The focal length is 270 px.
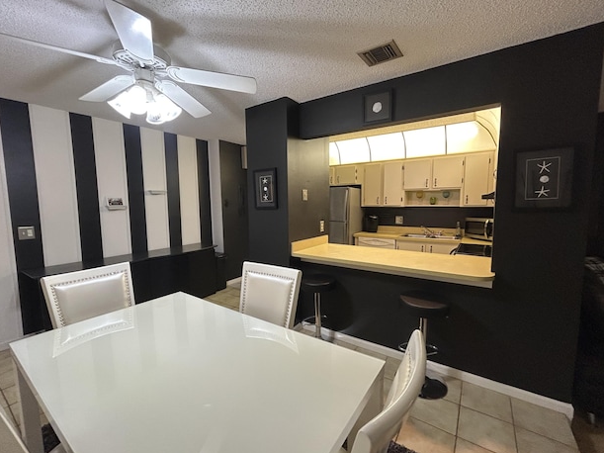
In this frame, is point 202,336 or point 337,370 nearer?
point 337,370

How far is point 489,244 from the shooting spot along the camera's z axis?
3.59 m

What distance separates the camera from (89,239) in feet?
10.7

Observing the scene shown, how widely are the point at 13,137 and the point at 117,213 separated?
1154 millimetres

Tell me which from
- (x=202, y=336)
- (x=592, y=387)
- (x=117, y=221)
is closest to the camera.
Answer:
(x=202, y=336)

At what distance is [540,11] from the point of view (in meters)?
1.48

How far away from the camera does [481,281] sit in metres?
1.87

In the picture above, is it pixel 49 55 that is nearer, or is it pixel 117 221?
pixel 49 55

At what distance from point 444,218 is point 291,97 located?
10.8 ft

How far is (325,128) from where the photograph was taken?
106 inches

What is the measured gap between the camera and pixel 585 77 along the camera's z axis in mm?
1615

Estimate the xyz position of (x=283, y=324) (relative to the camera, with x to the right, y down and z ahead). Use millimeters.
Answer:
(-120, 643, 1754)

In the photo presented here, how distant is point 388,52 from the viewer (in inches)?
73.9

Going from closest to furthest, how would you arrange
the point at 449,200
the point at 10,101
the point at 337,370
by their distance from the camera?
1. the point at 337,370
2. the point at 10,101
3. the point at 449,200

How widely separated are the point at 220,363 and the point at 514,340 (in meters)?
2.06

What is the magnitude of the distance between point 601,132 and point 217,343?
4209 millimetres

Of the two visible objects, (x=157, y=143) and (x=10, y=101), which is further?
(x=157, y=143)

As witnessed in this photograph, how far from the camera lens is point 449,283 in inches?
84.8

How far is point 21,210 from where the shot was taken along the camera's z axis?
2.78m

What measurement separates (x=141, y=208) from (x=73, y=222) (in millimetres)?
759

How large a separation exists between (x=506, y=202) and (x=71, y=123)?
4.30 m

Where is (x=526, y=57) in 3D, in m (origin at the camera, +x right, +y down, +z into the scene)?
(1.49, -1.11, 1.78)

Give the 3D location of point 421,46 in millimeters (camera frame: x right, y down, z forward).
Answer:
(809, -1209, 1822)
